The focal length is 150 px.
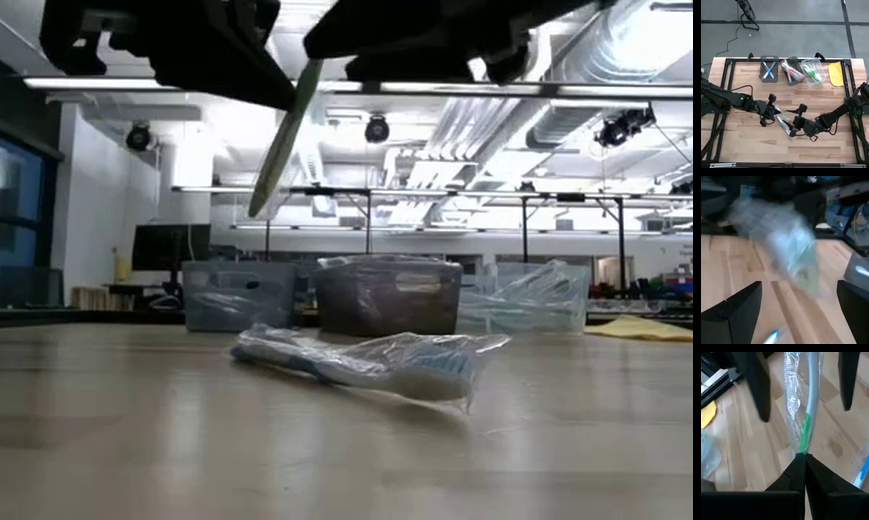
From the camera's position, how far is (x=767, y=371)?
0.461ft

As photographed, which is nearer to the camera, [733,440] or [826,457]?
[826,457]

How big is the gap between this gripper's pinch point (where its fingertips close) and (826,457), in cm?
16.8

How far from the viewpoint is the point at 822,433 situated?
0.290m

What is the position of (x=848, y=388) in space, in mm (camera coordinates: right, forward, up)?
(42, 97, 31)

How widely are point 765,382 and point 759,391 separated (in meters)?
0.012

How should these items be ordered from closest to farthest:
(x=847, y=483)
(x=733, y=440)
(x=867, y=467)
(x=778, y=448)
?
1. (x=847, y=483)
2. (x=867, y=467)
3. (x=778, y=448)
4. (x=733, y=440)

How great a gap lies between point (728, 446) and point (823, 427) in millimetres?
264

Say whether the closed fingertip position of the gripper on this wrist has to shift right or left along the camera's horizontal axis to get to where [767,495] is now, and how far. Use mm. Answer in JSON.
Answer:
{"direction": "left", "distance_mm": 19}

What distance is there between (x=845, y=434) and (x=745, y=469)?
0.762ft

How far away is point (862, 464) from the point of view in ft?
0.757

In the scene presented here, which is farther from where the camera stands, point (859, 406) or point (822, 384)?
point (822, 384)

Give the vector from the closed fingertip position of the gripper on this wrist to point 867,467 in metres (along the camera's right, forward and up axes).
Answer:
(0.109, 0.111, -0.027)

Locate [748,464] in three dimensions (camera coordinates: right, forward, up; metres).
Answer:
(-0.083, 0.353, -0.065)

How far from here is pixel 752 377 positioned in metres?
0.114

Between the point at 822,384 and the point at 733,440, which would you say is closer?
the point at 822,384

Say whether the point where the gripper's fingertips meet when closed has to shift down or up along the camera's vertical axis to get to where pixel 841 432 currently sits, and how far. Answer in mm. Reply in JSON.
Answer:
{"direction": "up", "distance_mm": 27}

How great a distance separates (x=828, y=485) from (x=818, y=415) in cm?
26.3

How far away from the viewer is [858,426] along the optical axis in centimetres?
26.0

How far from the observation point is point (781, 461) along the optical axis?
0.310 meters

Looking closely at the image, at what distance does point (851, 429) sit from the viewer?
0.864 feet

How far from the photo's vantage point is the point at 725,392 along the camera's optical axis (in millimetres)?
562

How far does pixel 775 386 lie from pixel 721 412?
0.212 meters

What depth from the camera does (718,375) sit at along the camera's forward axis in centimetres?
64.1

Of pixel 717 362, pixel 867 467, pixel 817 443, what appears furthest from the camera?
pixel 817 443

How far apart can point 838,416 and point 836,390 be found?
0.066m

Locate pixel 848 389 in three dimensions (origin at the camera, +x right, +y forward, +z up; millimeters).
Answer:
(41, 97, 31)
